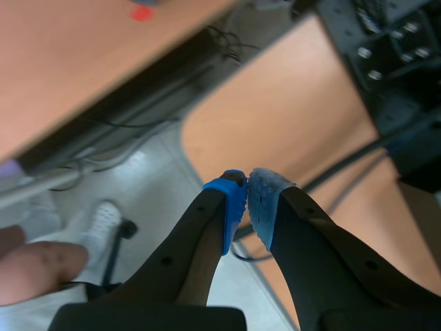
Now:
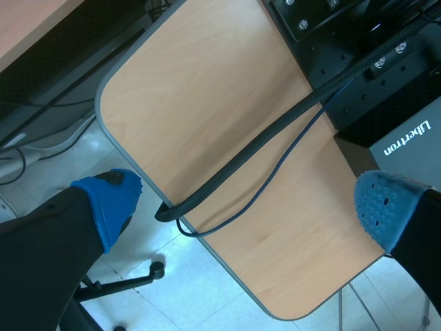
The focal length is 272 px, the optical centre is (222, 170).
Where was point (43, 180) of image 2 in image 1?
[92, 191]
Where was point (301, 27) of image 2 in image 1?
[374, 77]
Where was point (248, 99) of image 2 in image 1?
[314, 138]
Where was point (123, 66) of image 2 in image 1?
[207, 99]
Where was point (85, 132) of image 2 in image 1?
[136, 150]
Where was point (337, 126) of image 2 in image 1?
[401, 171]
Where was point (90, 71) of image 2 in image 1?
[160, 98]
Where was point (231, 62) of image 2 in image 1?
[303, 103]
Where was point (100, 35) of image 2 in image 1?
[177, 69]
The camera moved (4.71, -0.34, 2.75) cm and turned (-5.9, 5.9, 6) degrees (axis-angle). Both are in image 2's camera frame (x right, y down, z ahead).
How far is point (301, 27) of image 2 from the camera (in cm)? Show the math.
In image 1: (374, 77)
Lens distortion: small
Corrected for the turn = (374, 77) rotated by (5.9, -5.9, -6) degrees = (333, 36)
Parallax in x = 333 - 301 = 32 px
Pixels from centre = 333 - 222 = 111 px
Depth = (focal length × move right - pixels from centre × move ahead) / parallax = (272 × 4.71 - 111 × 2.75) / 32 = (1281.12 - 305.25) / 32 = 975.87 / 32 = 30.5 cm
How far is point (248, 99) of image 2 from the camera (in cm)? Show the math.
In image 1: (314, 138)
Lens distortion: small
Corrected for the turn = (314, 138) rotated by (5.9, -5.9, -6) degrees = (280, 103)
Parallax in x = 280 - 248 = 32 px
Pixels from centre = 280 - 222 = 58 px
Depth = (focal length × move right - pixels from centre × move ahead) / parallax = (272 × 4.71 - 58 × 2.75) / 32 = (1281.12 - 159.5) / 32 = 1121.62 / 32 = 35.1 cm
